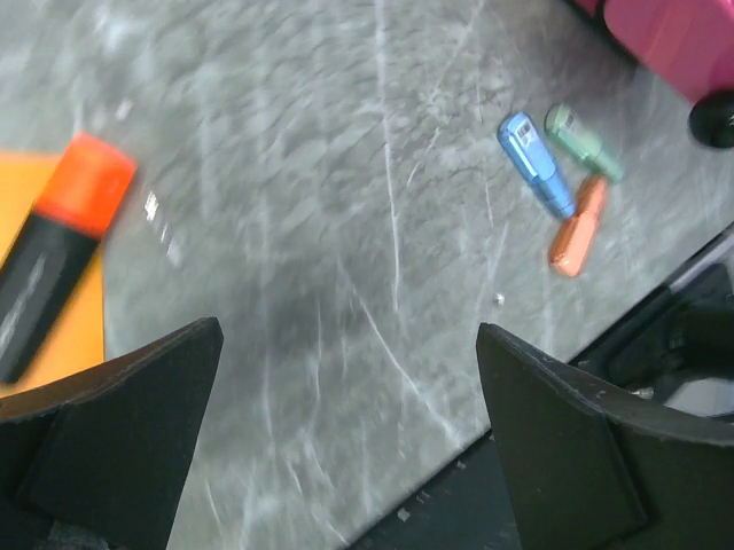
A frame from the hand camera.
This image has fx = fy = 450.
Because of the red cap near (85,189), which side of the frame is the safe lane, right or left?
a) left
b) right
b) right
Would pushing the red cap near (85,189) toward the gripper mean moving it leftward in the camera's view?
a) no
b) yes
a) no
